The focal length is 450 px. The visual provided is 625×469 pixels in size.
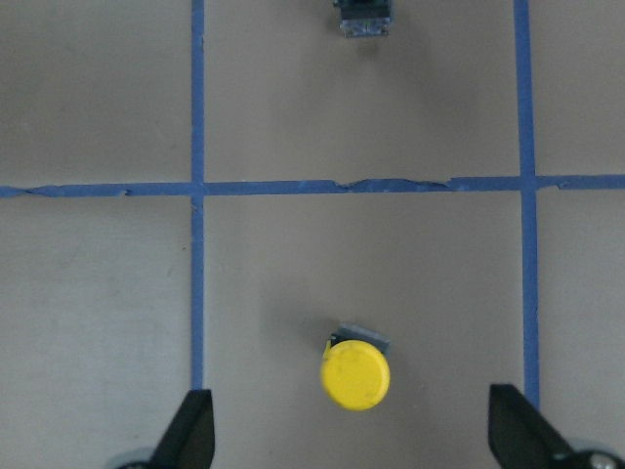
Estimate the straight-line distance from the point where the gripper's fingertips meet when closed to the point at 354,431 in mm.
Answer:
185

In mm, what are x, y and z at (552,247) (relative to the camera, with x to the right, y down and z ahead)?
(160, 9, 307)

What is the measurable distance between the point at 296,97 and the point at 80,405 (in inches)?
11.47

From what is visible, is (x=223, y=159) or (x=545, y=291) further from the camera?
(x=223, y=159)

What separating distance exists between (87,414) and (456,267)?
11.96 inches

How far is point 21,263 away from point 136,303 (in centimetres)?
10.4

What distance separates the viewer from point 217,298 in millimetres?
341

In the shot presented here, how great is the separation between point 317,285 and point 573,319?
0.174m

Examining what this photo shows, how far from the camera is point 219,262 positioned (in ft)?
1.119

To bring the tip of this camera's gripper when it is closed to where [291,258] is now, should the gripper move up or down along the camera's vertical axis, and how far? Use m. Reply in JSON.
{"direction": "up", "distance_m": 0.040}

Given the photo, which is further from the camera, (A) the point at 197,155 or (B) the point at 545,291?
(A) the point at 197,155

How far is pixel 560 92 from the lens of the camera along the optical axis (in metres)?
0.307

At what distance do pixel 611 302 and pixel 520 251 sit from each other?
6.7cm

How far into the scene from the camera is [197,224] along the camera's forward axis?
344 mm

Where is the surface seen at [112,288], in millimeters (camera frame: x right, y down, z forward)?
(-157, 42, 353)

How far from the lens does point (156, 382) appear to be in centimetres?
34.7

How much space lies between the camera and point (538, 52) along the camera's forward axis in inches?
12.20

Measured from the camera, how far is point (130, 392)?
35.0 cm

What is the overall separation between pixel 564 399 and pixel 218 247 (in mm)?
263

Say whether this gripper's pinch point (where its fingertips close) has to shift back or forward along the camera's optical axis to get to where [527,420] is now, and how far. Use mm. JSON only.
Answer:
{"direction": "back", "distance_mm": 39}

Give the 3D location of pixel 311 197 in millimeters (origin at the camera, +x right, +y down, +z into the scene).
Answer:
(-3, -27, 332)

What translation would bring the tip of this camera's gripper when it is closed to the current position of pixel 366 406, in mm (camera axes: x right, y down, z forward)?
(19, 45, 109)

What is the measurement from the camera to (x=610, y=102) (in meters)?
0.303

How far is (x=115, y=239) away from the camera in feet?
1.161
